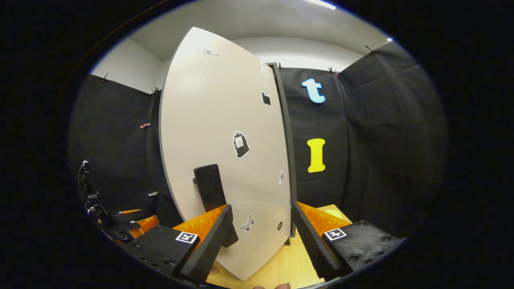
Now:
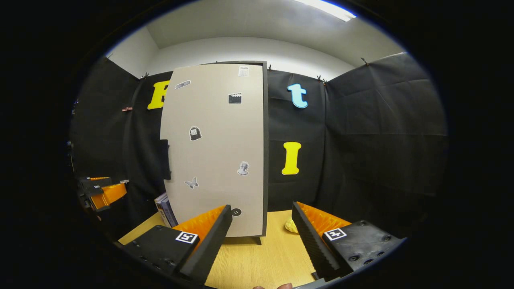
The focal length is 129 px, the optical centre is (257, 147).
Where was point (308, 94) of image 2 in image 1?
[324, 88]
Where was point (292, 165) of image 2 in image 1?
[318, 162]
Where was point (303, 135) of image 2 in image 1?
[326, 131]
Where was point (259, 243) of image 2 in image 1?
[288, 244]
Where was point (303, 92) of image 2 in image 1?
[319, 86]
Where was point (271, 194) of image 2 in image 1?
[300, 193]
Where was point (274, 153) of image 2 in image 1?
[299, 152]
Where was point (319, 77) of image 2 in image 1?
[330, 69]
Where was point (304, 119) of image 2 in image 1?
[324, 114]
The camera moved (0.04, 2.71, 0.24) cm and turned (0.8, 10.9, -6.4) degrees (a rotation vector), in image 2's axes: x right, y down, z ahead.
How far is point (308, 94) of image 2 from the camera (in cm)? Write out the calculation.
Same point in image 1: (324, 88)
Lens distortion: too large to triangulate
Depth ≈ 99.7 cm
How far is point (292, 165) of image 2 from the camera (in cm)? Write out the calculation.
Same point in image 1: (318, 162)
Lens distortion: too large to triangulate
Depth ≈ 100.3 cm
